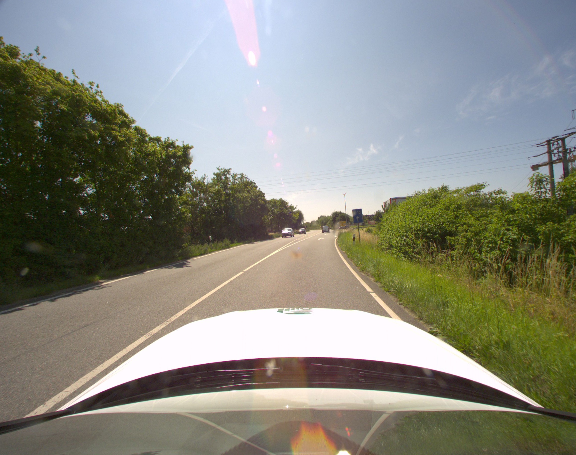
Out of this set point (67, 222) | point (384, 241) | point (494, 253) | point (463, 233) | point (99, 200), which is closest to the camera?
point (494, 253)

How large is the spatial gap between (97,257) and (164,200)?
621 centimetres

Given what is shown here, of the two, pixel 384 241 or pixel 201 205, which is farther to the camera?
pixel 201 205

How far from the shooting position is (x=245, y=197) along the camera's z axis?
2415 cm

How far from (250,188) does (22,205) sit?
2284 cm

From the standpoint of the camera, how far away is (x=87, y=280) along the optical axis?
6251mm

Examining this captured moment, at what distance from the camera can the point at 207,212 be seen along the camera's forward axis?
19828 millimetres

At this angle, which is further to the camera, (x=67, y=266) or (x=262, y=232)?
(x=262, y=232)

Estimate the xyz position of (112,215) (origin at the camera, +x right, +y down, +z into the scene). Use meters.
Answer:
(-7.98, -0.48, 9.56)

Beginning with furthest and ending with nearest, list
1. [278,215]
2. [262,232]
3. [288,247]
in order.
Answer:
[278,215] > [262,232] > [288,247]

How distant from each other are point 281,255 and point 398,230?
580 cm

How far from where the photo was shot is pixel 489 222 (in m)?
6.24

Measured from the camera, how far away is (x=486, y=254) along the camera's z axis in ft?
17.5

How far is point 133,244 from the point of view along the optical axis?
10.7m

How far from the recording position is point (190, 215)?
54.9 ft

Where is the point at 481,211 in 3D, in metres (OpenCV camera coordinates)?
(6.60, -0.49, 7.53)

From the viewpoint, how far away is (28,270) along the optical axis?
6641mm

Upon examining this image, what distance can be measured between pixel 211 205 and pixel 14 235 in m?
14.4

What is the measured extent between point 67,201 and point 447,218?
13567 mm

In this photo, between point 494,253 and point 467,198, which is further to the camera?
point 467,198

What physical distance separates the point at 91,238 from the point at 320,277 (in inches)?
357

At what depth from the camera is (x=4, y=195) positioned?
6401 millimetres

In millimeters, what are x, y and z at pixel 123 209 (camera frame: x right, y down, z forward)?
(-7982, -786, 10187)
